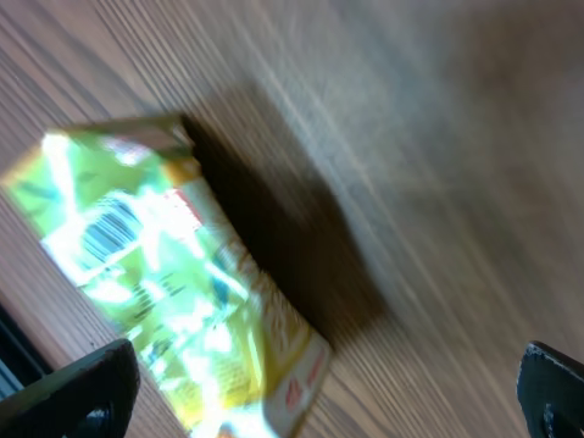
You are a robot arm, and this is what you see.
Suppose the barcode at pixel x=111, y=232 was the goal and the gripper had been traveling to the right as the camera sees it. Has it overshot or stopped short?
overshot

If you counted objects on each side of the photo's vertical midline, which side's count, right or left, would leave out the packet at pixel x=107, y=190?
right

